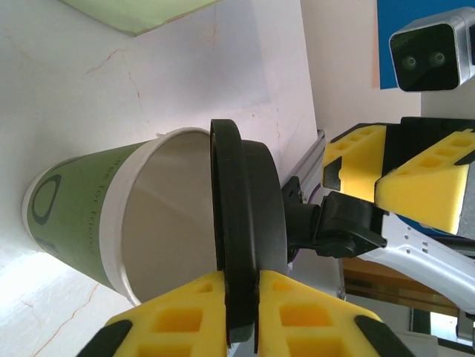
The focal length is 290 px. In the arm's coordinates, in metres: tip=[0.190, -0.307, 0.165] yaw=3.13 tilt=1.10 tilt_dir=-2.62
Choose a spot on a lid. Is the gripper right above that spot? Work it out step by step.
Lid: pixel (249, 222)
Where the gripper would land: (45, 245)
Error right in the image ~ -0.009 m (measured parallel to the ground, though from here the point appears right of the landing spot)
Error up in the image ~ 0.022 m
Image right, in the arm's axes = (cos(yaw), sin(yaw)) = (cos(3.13), sin(3.13)) = (-1.000, 0.012)
Image up, in the arm's axes = (-sin(yaw), cos(yaw)) = (-0.012, -1.000)
Move = error right * image right + error up * image up = -0.009 * (-1.000, 0.012) + 0.022 * (-0.012, -1.000) = (0.009, -0.022) m
Target = tip + move = (0.190, -0.307) + (0.009, -0.022) = (0.199, -0.329) m
Distance to move = sqrt(0.009**2 + (-0.022)**2) = 0.024 m
Lined up (within 0.02 m)? 0.024 >= 0.02, so no
